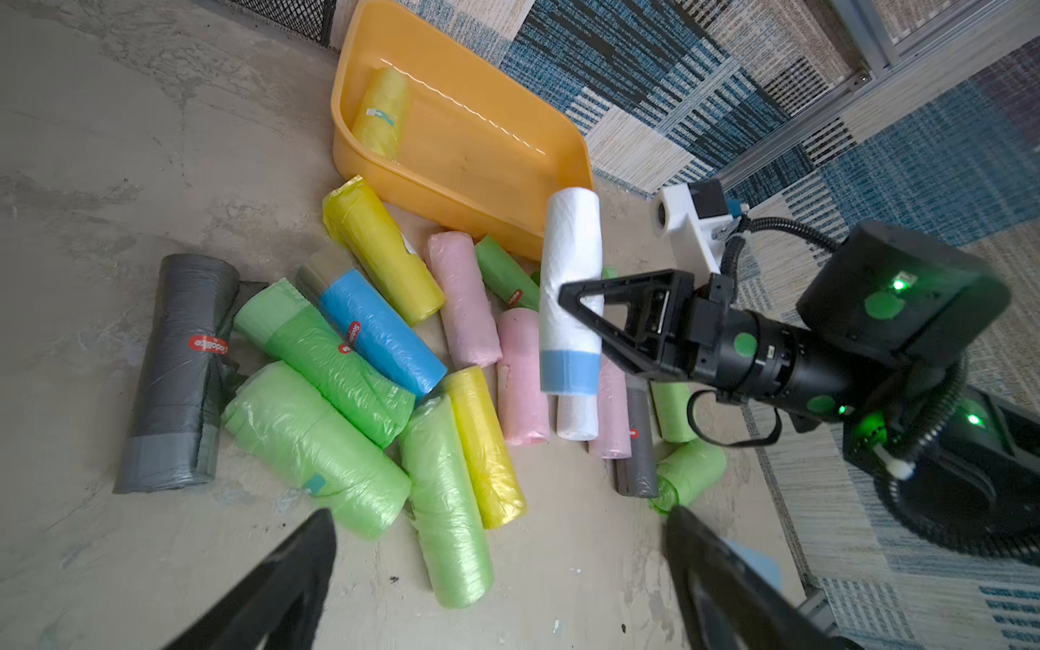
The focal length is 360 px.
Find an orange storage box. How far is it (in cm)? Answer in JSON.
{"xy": [493, 150], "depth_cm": 53.6}
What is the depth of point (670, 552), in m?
0.093
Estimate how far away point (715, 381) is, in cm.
24.5
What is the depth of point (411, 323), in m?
0.343
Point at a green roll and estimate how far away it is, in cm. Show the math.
Position in the image: (279, 418)
Opposite edges: (243, 384), (392, 522)
Size in the image = √((392 − 243)² + (522 − 384)²) = 203 px
Actual size ≈ 13.2 cm
Depth = focal length × actual size / size in the image = 360 × 13.2 / 203 = 23.4 cm
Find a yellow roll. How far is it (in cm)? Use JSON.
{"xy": [359, 222], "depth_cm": 33.2}
